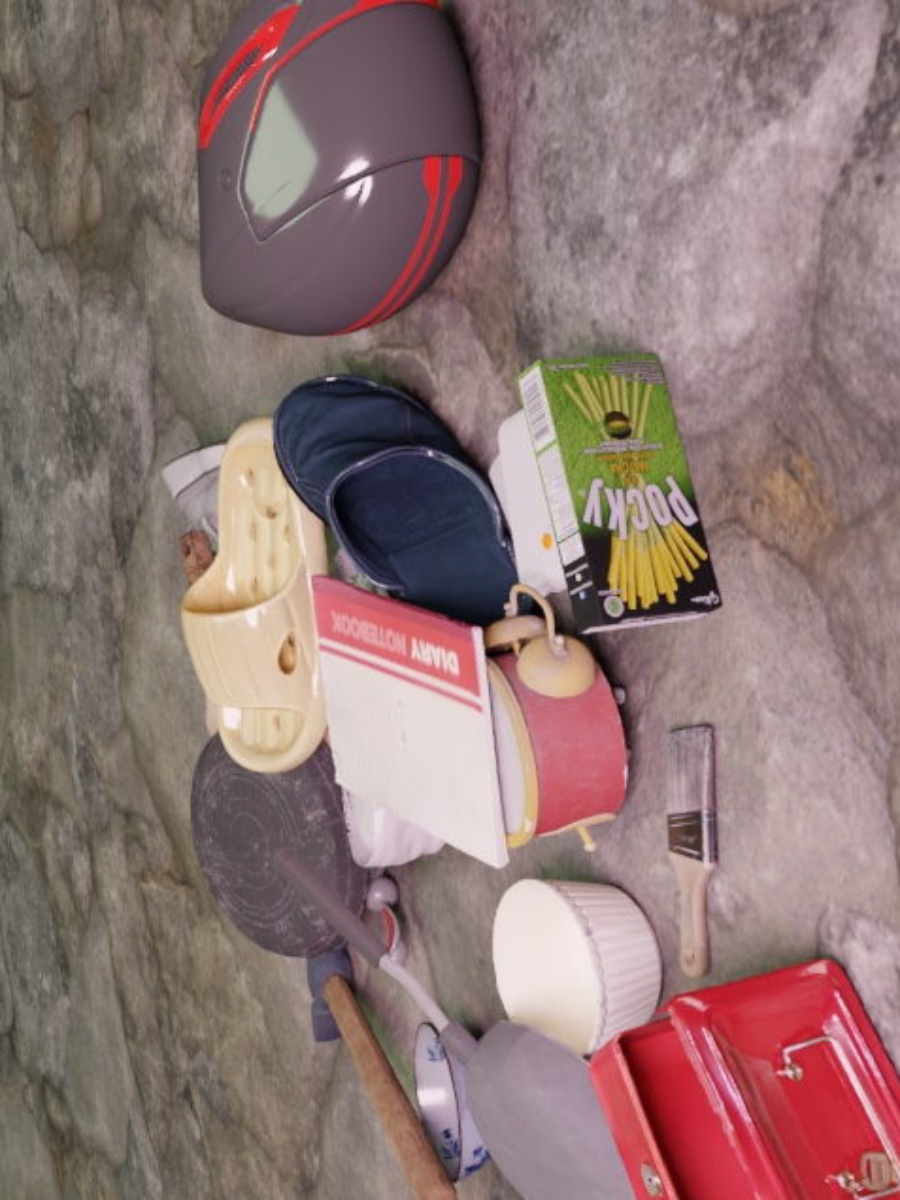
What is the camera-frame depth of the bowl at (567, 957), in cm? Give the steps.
Opposite edges: (582, 881), (582, 1056)
Actual size across the view ≈ 10.7 cm
Apparent size = 1056 - 881 = 175 px
Focal length ≈ 1730 px
Depth = focal length × actual size / apparent size = 1730 × 10.7 / 175 = 105.8 cm
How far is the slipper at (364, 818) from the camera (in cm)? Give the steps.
Opposite edges: (336, 550), (416, 861)
Actual size across the view ≈ 22.8 cm
Apparent size = √((416 - 336)² + (861 - 550)²) = 321 px
Depth = focal length × actual size / apparent size = 1730 × 22.8 / 321 = 122.9 cm
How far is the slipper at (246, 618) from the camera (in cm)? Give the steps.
Opposite edges: (257, 419), (253, 771)
Actual size across the view ≈ 25.2 cm
Apparent size = √((257 - 253)² + (771 - 419)²) = 352 px
Depth = focal length × actual size / apparent size = 1730 × 25.2 / 352 = 123.9 cm
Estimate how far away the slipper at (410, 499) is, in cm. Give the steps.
Opposite edges: (308, 380), (493, 622)
Actual size across the view ≈ 19.8 cm
Apparent size = √((493 - 308)² + (622 - 380)²) = 305 px
Depth = focal length × actual size / apparent size = 1730 × 19.8 / 305 = 112.3 cm
